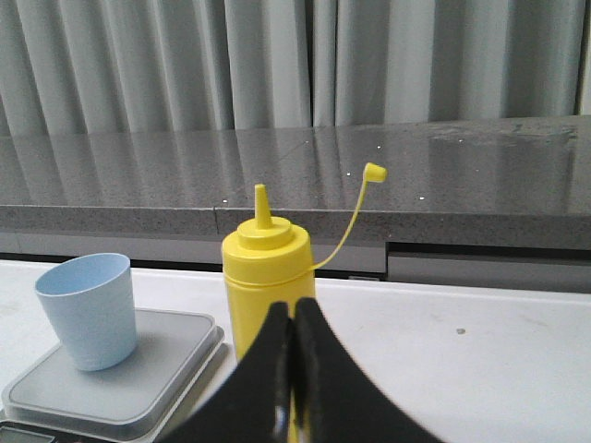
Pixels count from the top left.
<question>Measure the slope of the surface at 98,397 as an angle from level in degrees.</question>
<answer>5°</answer>
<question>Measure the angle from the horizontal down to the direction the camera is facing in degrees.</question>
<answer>21°</answer>
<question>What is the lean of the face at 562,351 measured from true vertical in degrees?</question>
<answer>90°</answer>
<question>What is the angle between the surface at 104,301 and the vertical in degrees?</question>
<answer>8°</answer>
